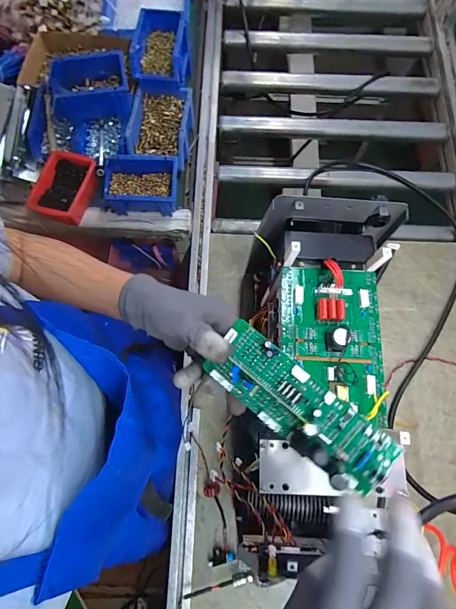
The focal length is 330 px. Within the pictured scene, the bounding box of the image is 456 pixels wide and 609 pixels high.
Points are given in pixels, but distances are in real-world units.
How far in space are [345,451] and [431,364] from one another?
0.49 m

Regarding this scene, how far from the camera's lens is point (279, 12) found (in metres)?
1.01

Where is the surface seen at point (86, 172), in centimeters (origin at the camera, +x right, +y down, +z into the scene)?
(-30.5, -28.4, 71.8)

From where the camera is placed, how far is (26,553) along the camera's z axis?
0.21 metres

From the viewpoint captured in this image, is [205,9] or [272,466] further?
[205,9]

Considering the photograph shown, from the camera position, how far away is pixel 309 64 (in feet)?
3.29

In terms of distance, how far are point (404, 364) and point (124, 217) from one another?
659mm

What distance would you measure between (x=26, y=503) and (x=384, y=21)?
1408 mm

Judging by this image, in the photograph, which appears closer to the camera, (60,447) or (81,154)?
(60,447)

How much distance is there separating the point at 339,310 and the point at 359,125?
68.3cm

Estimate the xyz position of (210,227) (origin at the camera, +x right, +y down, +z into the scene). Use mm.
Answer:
(-41, -174, 762)

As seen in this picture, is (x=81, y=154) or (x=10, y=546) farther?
(x=81, y=154)

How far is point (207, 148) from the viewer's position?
841 mm

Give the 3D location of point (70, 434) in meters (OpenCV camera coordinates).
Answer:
(-0.130, 0.107, 0.275)

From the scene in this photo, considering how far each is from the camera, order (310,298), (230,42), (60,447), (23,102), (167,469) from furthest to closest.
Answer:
(230,42), (23,102), (167,469), (310,298), (60,447)

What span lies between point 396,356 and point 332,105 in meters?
0.95

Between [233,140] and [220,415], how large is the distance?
0.94 meters

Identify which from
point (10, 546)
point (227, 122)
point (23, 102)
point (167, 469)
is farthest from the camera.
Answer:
point (227, 122)

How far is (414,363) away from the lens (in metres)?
0.68

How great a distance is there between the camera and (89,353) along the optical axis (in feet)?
0.93

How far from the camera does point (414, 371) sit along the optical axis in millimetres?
672

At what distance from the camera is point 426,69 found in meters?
1.00

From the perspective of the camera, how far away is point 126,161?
69.3 centimetres
